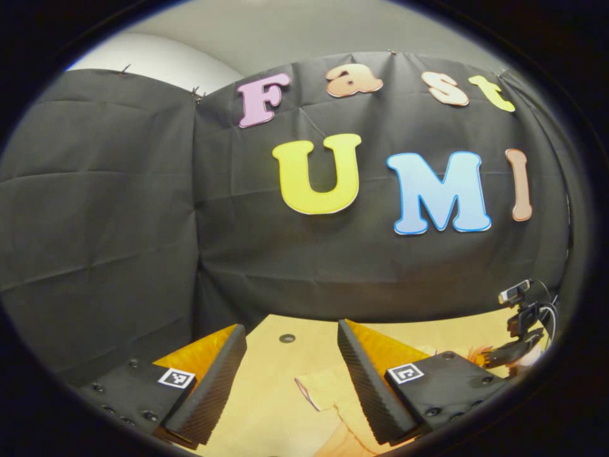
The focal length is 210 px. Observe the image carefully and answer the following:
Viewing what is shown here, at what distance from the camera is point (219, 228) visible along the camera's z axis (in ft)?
2.970

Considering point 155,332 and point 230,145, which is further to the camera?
point 230,145

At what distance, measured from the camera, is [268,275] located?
0.825m

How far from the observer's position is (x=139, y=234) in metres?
0.676

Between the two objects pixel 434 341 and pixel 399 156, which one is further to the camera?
pixel 399 156

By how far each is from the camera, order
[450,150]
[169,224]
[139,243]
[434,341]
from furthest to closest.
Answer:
1. [169,224]
2. [139,243]
3. [450,150]
4. [434,341]

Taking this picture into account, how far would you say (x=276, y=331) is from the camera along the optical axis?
0.680 meters

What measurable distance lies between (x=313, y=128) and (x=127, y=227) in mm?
937

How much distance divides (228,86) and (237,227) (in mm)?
1029

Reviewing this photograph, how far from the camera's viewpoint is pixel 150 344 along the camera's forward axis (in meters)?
0.573

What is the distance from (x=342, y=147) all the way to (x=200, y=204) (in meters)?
0.763

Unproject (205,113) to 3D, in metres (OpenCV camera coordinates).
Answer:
(-0.590, -0.816, 0.958)

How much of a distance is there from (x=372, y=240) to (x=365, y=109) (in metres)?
0.606

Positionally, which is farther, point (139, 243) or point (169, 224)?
point (169, 224)

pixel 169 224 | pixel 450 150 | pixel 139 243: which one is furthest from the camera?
pixel 169 224

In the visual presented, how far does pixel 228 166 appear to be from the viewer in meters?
0.894

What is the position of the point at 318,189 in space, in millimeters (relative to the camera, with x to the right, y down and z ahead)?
(54, -170, 766)

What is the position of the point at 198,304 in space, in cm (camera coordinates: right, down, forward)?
(-56.0, 46.6, 90.9)

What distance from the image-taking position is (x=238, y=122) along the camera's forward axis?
88.4 cm

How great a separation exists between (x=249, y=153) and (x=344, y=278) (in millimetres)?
737

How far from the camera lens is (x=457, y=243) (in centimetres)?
57.2

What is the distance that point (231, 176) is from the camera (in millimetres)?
887

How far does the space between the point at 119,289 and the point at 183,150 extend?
89.9 centimetres
